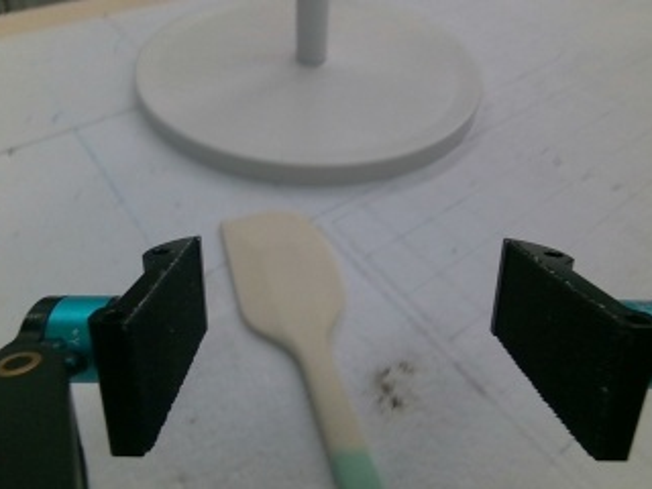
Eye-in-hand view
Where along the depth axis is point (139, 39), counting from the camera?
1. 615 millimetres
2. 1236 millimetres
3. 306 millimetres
3
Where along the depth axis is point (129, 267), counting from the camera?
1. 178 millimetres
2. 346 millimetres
1
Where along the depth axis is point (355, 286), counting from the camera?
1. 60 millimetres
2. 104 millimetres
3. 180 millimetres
3
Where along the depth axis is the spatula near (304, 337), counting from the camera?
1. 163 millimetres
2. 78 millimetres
1
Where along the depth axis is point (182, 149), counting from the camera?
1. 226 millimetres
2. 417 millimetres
1
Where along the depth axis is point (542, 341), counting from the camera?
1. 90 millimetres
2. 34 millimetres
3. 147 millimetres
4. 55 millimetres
1
